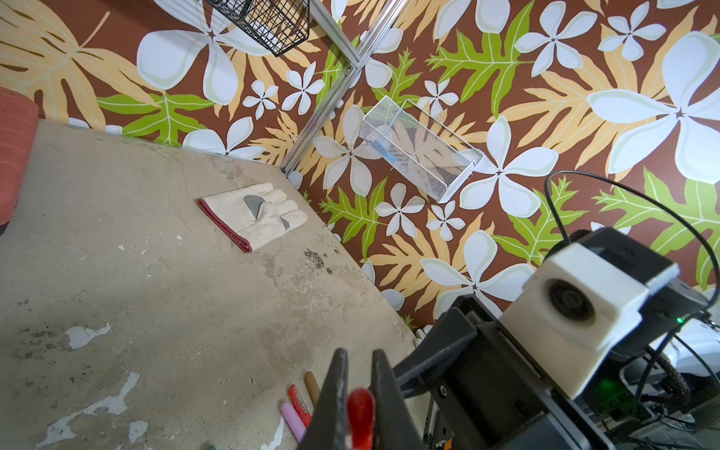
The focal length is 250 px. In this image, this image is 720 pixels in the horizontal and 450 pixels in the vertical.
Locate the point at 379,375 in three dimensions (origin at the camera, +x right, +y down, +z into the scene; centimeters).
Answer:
(0.6, 4.4, 7.8)

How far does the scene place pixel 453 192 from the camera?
2.015 ft

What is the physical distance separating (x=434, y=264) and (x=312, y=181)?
470 millimetres

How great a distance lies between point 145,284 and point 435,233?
0.610 meters

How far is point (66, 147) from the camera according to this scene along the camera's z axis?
35.6cm

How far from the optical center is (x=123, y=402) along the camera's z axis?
0.225 m

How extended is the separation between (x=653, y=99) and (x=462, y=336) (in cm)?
69.0

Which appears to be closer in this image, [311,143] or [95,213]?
[95,213]

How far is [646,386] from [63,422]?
47.1 centimetres

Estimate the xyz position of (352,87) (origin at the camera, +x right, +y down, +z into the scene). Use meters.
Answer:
(-0.019, -0.390, 0.778)

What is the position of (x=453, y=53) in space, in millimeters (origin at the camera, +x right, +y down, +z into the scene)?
(246, -407, 651)

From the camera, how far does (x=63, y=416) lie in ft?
0.649

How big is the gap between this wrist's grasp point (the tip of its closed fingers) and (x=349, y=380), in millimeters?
373

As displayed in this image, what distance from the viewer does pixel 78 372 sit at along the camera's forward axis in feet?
0.719

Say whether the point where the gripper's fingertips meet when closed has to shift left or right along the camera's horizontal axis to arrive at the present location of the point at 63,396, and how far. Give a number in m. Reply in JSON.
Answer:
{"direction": "left", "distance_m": 0.239}

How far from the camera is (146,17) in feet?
1.279

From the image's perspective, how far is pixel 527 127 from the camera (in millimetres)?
590

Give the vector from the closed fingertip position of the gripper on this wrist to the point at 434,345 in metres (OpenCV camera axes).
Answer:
(0.046, 0.017, 0.056)

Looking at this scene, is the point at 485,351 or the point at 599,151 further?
the point at 599,151

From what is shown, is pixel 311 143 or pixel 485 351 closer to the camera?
pixel 485 351

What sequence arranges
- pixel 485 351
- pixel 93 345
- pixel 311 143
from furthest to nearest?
pixel 311 143
pixel 93 345
pixel 485 351

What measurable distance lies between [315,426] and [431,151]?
694 mm

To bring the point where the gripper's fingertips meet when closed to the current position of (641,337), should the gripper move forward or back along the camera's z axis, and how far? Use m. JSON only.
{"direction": "forward", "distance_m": 0.068}

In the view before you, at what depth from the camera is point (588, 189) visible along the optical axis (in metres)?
0.550

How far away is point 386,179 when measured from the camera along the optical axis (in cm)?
74.4

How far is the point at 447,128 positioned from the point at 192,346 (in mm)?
675

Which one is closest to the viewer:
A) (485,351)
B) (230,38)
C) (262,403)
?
(485,351)
